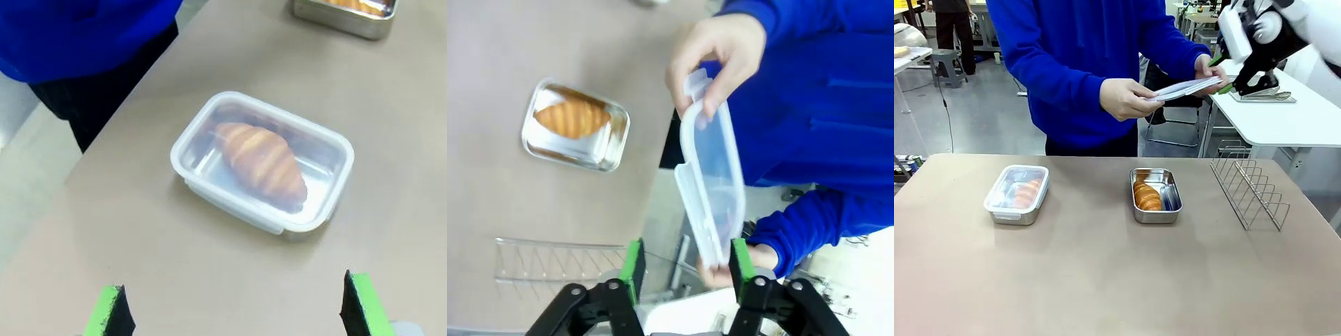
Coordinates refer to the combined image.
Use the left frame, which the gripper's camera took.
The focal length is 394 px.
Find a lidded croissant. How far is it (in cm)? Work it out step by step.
Location: (260, 162)
Opposite edges: (235, 123), (297, 211)
Apparent size = sqrt((297 - 235)^2 + (211 - 123)^2) = 108 px
Real size: about 13.5 cm
Depth = focal length * real size / apparent size = 394 * 13.5 / 108 = 49.2 cm
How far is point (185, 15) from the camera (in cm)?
206.5
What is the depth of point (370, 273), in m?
0.42
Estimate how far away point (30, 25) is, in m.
0.42
